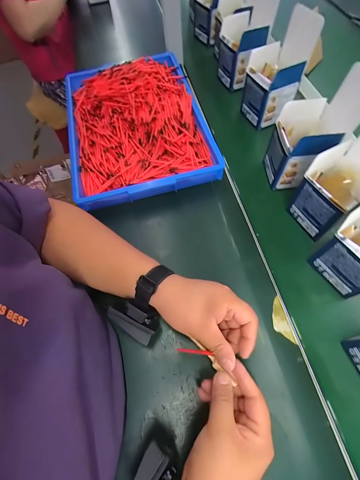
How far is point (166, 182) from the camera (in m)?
0.490
